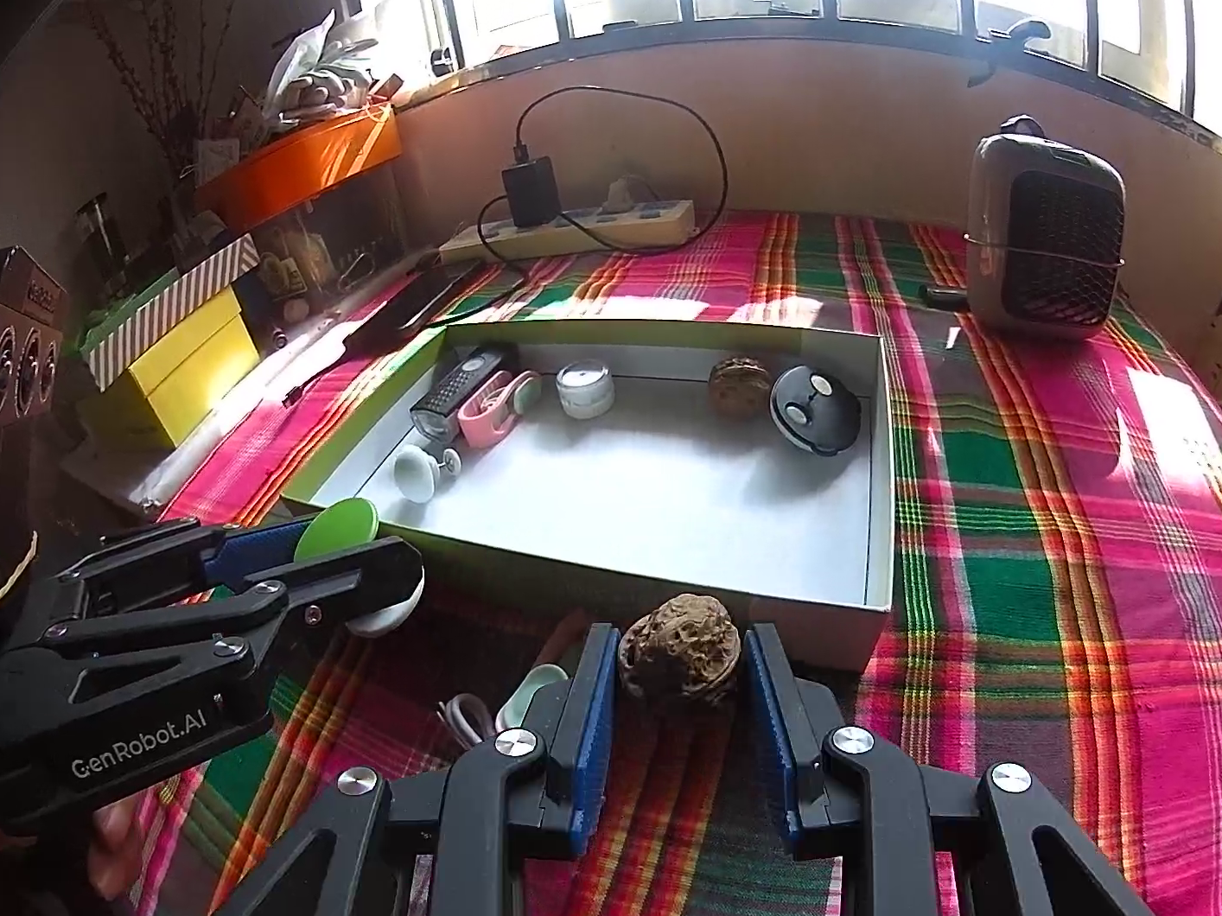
What would you say the width of the walnut @ (677, 651) is in inches? Reply in plain English.
1.0 inches wide.

Please give distance of the checked cloth @ (1110, 615) from the pink clip @ (490, 412). (Unit: inches) Reply in plain English.
Looks like 11.0 inches.

Tell me which of the checked cloth and the walnut @ (677, 651) is more distant from the lens. Reply in plain English.
The farther one is the checked cloth.

